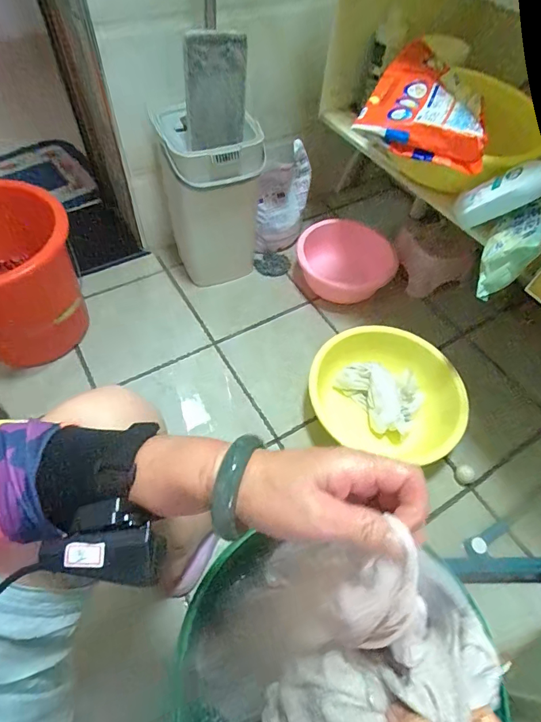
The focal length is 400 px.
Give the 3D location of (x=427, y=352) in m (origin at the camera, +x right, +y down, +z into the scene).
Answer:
(0.350, -0.019, 0.904)

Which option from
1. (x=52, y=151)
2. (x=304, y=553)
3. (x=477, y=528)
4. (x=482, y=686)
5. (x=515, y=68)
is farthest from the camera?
(x=52, y=151)

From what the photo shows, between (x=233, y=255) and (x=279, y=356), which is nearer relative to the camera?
(x=279, y=356)

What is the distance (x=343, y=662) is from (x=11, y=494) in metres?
0.24

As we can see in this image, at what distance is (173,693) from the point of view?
0.44m

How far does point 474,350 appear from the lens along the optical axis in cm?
109.0

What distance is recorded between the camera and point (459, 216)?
71.9cm

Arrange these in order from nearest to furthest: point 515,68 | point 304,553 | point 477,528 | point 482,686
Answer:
point 482,686 < point 304,553 < point 477,528 < point 515,68

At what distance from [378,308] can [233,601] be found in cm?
87.1

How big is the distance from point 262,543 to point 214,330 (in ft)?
2.12

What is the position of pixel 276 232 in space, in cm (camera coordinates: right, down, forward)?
(1.7, -36.3, 114.4)

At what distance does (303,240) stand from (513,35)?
24.04 inches

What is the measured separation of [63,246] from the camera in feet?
2.60

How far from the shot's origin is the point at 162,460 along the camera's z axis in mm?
264

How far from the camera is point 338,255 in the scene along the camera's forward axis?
1185mm

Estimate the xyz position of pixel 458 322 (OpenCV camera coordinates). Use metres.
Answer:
(0.514, -0.104, 1.103)

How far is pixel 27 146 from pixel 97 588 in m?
1.46

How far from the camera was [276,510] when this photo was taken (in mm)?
231

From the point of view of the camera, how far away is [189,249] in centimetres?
114.1

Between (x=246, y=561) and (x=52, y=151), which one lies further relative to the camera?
(x=52, y=151)

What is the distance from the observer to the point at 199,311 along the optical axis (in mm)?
1104

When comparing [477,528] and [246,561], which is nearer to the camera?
[246,561]

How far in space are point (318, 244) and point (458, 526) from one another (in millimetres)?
786
